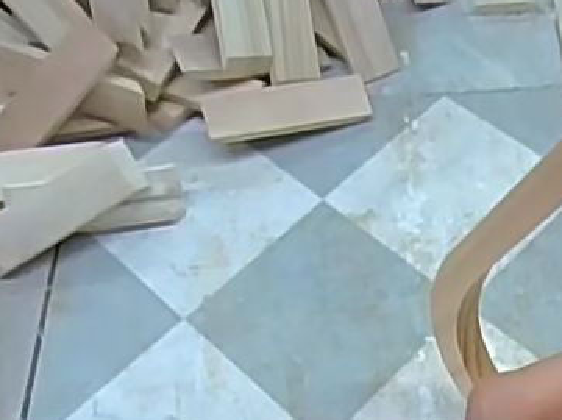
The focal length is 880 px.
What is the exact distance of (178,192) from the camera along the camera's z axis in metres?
0.51

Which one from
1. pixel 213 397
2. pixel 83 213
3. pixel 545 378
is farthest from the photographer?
pixel 83 213

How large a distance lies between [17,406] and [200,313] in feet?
0.34

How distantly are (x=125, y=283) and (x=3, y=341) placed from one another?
70 mm

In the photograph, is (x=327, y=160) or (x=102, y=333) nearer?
(x=102, y=333)

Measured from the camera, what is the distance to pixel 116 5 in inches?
20.99

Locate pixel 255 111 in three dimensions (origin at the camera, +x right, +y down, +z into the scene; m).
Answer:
(-0.015, -0.057, 0.528)

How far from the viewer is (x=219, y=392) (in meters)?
0.44

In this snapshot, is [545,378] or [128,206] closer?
[545,378]

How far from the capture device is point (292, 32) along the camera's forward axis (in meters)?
0.55

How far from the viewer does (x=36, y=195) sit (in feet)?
1.66

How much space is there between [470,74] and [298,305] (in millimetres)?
195

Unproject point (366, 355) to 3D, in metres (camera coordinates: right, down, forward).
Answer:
(0.043, 0.074, 0.446)

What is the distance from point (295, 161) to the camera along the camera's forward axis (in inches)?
20.88

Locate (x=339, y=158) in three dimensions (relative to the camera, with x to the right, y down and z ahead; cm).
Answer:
(3.5, -3.0, 52.7)

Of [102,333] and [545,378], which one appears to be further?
[102,333]

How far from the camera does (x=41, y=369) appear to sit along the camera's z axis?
1.537 feet

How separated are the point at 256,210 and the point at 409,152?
9.7 cm

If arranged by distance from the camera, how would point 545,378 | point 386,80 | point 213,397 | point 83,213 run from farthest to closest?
point 386,80, point 83,213, point 213,397, point 545,378

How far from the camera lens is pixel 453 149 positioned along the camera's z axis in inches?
20.38

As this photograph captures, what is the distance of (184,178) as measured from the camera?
52.7 centimetres

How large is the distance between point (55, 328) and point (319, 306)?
14.2 centimetres

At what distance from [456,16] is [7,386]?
358 millimetres
